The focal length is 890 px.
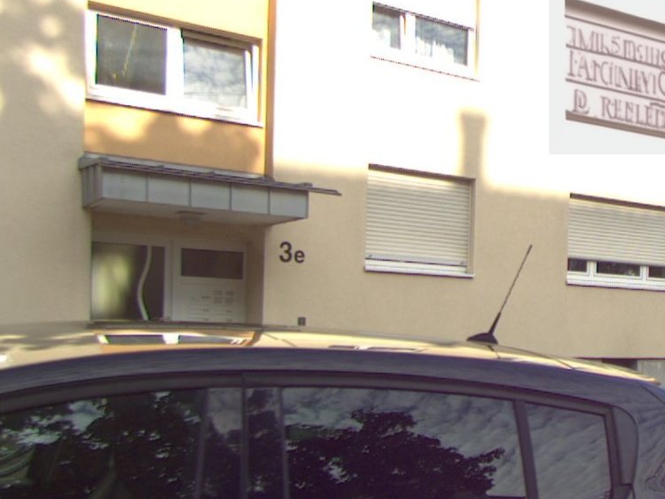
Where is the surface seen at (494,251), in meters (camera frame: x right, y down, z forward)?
(2.38, 0.00, 12.91)

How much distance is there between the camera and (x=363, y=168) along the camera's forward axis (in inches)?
477

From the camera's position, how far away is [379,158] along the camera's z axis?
12.2 metres

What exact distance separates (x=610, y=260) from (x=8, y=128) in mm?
8932

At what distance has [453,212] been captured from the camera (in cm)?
1282

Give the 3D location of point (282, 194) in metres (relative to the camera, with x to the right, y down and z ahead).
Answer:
(-0.51, -0.59, 10.45)

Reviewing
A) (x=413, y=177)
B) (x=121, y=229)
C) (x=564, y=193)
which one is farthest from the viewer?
(x=564, y=193)

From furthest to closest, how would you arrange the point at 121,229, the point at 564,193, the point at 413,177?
the point at 564,193 → the point at 413,177 → the point at 121,229

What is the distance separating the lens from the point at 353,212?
39.4ft

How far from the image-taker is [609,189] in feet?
45.6

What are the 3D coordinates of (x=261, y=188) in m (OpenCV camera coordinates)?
(-0.74, -0.63, 10.35)

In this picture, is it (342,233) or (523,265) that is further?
(523,265)

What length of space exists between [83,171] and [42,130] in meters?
0.57

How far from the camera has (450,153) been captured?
1269 cm

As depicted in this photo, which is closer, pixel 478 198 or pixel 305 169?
pixel 305 169

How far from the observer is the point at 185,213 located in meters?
10.7

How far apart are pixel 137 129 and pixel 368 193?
9.53 ft

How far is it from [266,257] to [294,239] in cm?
43

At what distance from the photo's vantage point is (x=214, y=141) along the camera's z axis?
11655mm

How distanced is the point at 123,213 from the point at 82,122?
1085 mm

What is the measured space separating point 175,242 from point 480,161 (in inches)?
171

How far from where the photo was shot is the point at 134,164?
9.68m

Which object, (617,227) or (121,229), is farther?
(617,227)
